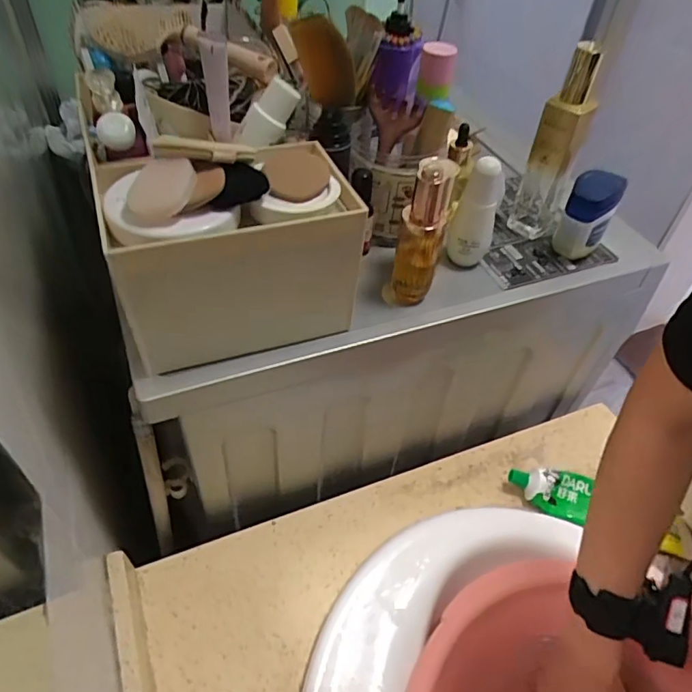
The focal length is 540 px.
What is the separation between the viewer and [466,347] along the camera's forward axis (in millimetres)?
542

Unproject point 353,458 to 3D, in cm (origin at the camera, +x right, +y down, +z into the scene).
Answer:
(0.9, 13.1, 62.5)

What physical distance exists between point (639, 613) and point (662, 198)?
1369mm

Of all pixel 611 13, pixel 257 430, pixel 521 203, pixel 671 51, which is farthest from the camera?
pixel 611 13

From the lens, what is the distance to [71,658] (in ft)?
1.456

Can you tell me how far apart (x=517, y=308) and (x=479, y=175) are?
0.434ft

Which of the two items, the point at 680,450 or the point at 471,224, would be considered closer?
the point at 680,450

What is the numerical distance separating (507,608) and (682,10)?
4.371 ft

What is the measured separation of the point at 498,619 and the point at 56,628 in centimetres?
40.2

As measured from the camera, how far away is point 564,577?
54.1cm

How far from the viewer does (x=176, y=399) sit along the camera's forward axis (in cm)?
42.2

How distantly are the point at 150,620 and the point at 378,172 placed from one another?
47.6 centimetres

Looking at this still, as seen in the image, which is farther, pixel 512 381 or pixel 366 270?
pixel 512 381

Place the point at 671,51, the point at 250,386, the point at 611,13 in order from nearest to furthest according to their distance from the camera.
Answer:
the point at 250,386 → the point at 671,51 → the point at 611,13

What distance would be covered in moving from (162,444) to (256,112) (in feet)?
1.137

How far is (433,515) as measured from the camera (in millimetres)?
606

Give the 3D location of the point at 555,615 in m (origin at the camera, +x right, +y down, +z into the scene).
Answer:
(0.207, 0.267, 0.531)

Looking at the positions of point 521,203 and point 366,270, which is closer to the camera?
point 366,270

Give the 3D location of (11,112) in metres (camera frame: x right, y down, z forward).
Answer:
(-0.614, -0.430, 0.984)

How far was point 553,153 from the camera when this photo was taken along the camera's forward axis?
0.523m

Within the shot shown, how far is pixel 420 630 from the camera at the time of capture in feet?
1.671

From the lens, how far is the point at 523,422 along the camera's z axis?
72.7 centimetres

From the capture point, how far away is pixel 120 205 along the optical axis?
1.201 feet
